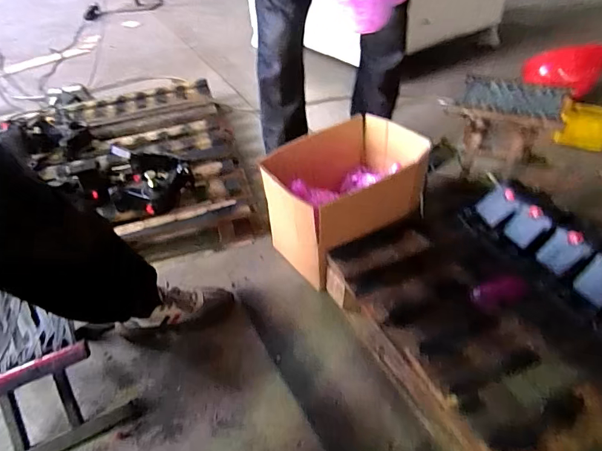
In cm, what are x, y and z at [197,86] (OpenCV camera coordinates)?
(-41.6, -55.7, 163.1)

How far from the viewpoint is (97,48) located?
2.40 meters

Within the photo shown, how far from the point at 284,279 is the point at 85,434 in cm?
49.4

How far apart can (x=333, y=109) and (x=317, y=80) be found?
19.3cm

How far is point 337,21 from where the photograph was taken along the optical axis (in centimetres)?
169.3

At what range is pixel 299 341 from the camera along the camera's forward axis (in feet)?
2.78

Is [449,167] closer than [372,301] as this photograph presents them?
No

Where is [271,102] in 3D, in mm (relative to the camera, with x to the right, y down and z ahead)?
(-79, -329, 1102)

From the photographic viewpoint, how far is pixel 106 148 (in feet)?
4.31

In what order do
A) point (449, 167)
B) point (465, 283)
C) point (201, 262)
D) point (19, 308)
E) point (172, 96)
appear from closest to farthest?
1. point (19, 308)
2. point (465, 283)
3. point (201, 262)
4. point (449, 167)
5. point (172, 96)

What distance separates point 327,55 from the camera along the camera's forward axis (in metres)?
1.80

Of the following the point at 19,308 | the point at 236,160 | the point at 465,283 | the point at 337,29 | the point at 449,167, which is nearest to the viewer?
the point at 19,308

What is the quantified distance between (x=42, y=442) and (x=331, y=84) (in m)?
1.54

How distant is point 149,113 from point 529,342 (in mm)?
1347

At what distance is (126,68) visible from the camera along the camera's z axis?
2.07 meters

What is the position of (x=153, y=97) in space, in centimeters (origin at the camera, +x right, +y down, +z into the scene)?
(-56.7, -49.3, 155.4)

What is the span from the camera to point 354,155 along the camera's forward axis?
1068mm

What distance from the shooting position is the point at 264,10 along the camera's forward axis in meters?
0.99

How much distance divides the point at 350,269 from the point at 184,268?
1.436 feet

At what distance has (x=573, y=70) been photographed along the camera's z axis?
140.2 cm

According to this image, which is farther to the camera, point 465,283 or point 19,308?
point 465,283

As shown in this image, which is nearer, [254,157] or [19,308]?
[19,308]

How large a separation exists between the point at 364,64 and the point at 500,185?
0.48m
